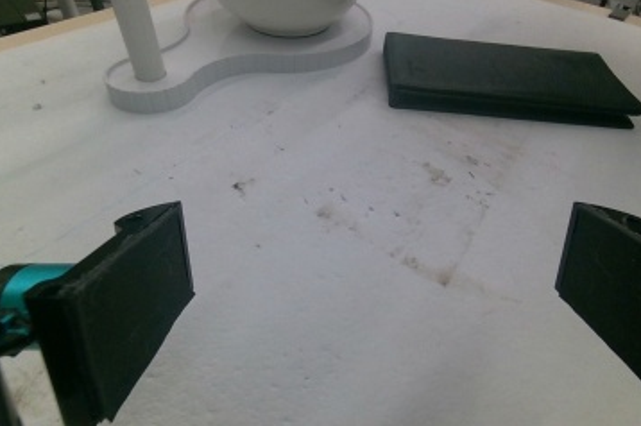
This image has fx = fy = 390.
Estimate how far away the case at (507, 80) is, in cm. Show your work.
Real size: about 18.9 cm
Opposite edges: (385, 69), (629, 91)
Size in the image = sqrt((629 - 385)^2 + (91 - 69)^2) = 245 px
Depth = focal length * real size / size in the image = 390 * 18.9 / 245 = 30.1 cm
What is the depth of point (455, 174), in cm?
23.8
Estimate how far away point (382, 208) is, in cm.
21.2
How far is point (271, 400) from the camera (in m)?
0.139
